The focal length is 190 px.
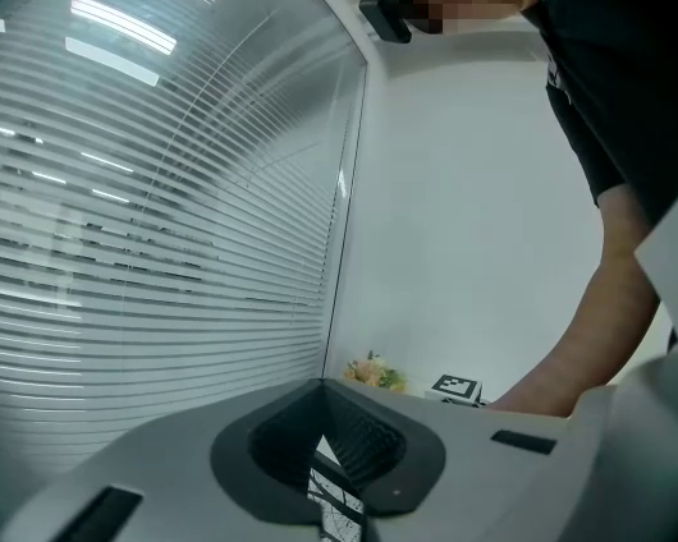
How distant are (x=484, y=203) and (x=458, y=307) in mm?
381

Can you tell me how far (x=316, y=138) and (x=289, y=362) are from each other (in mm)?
725

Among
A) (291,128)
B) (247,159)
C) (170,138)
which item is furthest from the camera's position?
(291,128)

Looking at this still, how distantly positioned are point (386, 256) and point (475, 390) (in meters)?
0.535

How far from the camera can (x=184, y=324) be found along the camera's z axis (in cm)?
27.5

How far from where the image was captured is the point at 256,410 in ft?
0.198

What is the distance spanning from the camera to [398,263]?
0.663 m

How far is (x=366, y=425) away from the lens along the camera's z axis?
2.51 inches

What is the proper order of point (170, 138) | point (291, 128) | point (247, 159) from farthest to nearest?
point (291, 128) → point (247, 159) → point (170, 138)

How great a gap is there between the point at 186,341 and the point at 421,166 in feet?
3.029

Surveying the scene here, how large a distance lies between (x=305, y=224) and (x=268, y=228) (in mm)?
144

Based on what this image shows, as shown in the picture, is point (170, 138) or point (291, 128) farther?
point (291, 128)

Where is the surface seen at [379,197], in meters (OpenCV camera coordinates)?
(0.162, -0.294, 0.744)

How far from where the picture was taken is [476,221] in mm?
586

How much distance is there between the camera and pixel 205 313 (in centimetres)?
31.1

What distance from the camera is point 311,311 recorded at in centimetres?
62.1

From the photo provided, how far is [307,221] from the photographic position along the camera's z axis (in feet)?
1.889

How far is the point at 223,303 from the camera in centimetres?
34.6

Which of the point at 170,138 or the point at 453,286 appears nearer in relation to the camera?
the point at 170,138

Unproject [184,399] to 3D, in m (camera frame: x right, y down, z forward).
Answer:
(-0.285, 0.237, 0.251)

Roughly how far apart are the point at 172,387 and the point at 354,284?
61.0cm

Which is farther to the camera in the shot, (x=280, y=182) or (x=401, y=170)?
(x=401, y=170)

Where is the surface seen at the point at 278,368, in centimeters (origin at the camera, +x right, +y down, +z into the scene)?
(-16.7, 27.1, 48.0)
